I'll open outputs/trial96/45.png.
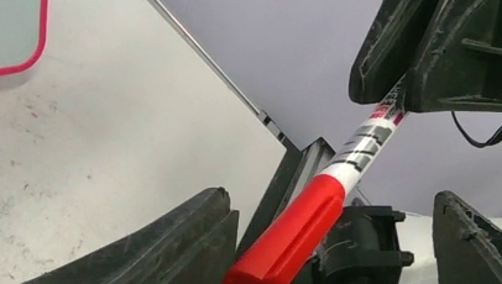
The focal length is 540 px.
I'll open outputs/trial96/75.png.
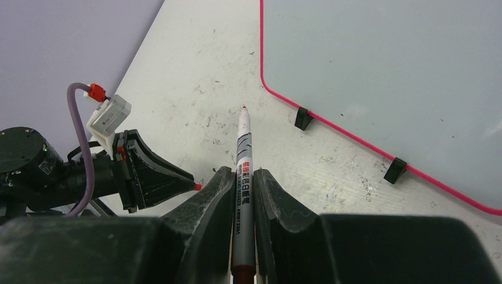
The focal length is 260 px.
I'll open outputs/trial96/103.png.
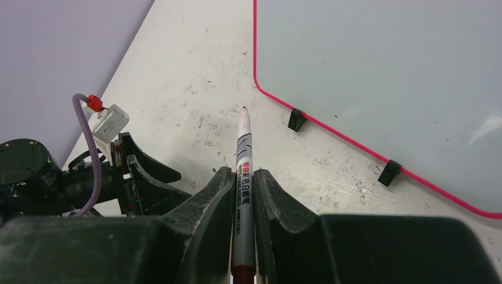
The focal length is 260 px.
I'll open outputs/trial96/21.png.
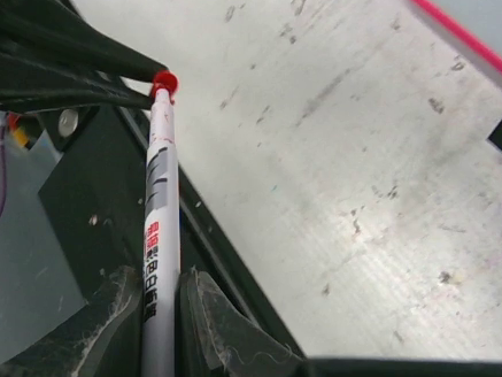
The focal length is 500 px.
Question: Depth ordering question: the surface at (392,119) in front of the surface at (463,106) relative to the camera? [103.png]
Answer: No

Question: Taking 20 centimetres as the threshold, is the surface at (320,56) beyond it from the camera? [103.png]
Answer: Yes

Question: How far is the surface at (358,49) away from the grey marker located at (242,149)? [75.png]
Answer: That's roughly 19.6 centimetres.

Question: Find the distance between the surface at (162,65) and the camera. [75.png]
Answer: 67.6 centimetres.

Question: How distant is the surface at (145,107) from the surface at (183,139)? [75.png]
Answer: Roughly 18.8 centimetres in a straight line.

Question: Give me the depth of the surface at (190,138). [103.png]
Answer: I'd say 49.9 centimetres.

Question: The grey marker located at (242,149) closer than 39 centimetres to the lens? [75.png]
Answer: Yes

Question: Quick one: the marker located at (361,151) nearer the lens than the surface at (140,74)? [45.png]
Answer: Yes

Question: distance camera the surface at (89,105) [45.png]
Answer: The surface at (89,105) sits about 52.5 centimetres away.

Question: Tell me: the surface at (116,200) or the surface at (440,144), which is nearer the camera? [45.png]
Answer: Going with the surface at (116,200).

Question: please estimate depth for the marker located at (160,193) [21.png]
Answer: About 14.8 centimetres from the camera.

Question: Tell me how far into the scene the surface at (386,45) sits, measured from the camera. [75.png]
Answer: It's 24.8 centimetres away.

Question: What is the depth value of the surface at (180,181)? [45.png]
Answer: It's about 55.5 centimetres away.

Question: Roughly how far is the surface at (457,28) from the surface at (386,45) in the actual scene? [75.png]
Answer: Close to 5.7 centimetres.

